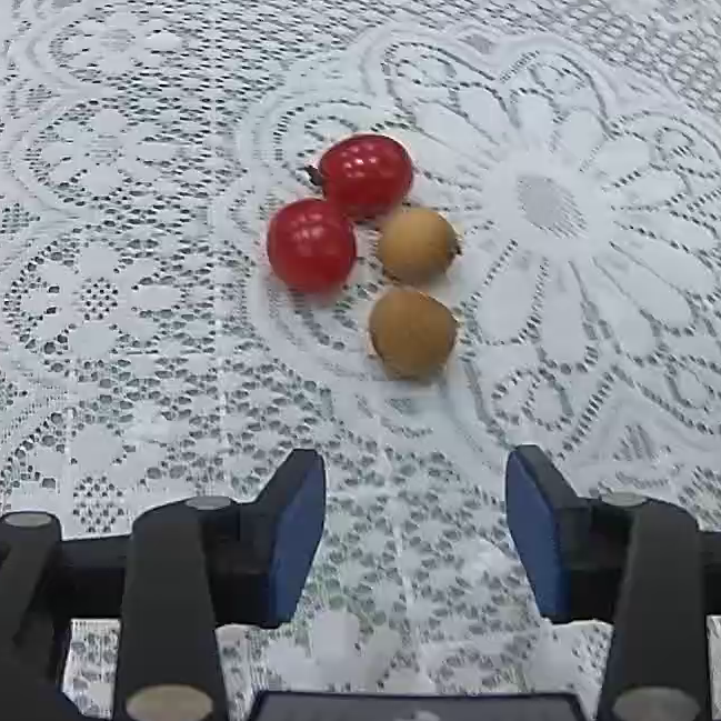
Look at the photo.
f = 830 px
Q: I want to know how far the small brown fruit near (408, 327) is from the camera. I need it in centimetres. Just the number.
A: 26.0
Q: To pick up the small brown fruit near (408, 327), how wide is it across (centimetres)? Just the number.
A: 2.7
